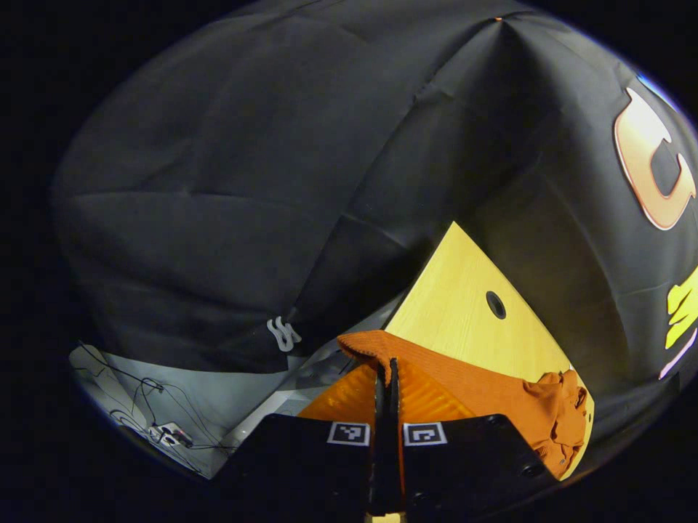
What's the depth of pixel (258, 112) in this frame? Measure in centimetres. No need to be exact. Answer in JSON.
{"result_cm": 22}
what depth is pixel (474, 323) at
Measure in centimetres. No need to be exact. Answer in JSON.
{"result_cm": 23}
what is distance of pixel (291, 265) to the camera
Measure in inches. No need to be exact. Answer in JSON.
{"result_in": 20}
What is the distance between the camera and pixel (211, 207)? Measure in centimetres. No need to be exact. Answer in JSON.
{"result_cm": 32}
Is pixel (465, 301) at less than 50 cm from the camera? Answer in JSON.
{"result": true}
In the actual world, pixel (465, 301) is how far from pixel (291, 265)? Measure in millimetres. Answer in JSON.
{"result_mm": 379}
